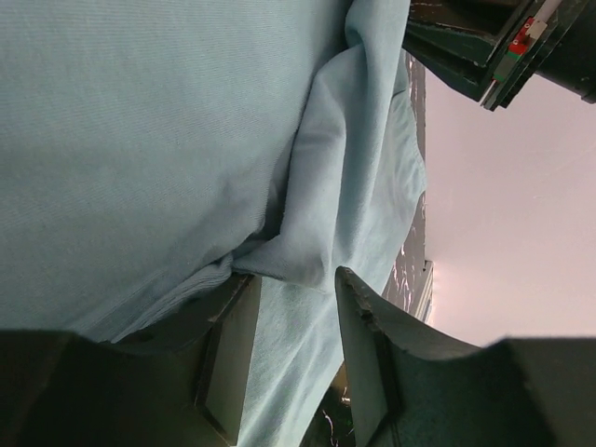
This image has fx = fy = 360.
Query: Is the gap between the camera and the surface at (x=557, y=237) smaller than 130 centimetres?
[1] Yes
[2] No
Result: 1
Query: How far back is the surface at (x=549, y=152) relative to the surface at (x=107, y=163), as seen by the camera?
[1] 35.9 centimetres
[2] 22.4 centimetres
[3] 13.9 centimetres
Result: 1
Query: Under 30 centimetres from the camera, the surface at (x=527, y=301)?
[1] No
[2] Yes
Result: 1
Query: how much further is the surface at (x=424, y=297) than the surface at (x=149, y=214) from the cam
[1] 71.3 centimetres
[2] 48.7 centimetres
[3] 33.3 centimetres
Result: 2
Query: Could you estimate how far the surface at (x=493, y=192) is from the camera?
[1] 11.0 centimetres
[2] 51.6 centimetres
[3] 23.8 centimetres
[4] 111.6 centimetres
Result: 2
Query: Give me the direct distance from the surface at (x=493, y=192) to the surface at (x=549, y=152).
[1] 8.6 centimetres
[2] 4.0 centimetres
Result: 1
Query: How distant is the surface at (x=527, y=301) from the surface at (x=424, y=297)?
[1] 18.7 centimetres
[2] 72.4 centimetres
[3] 36.8 centimetres
Result: 1
Query: What is the direct line distance between the surface at (x=557, y=237) and the surface at (x=107, y=163)?
[1] 199.3 centimetres
[2] 109.5 centimetres
[3] 33.1 centimetres
[4] 60.2 centimetres
Result: 4
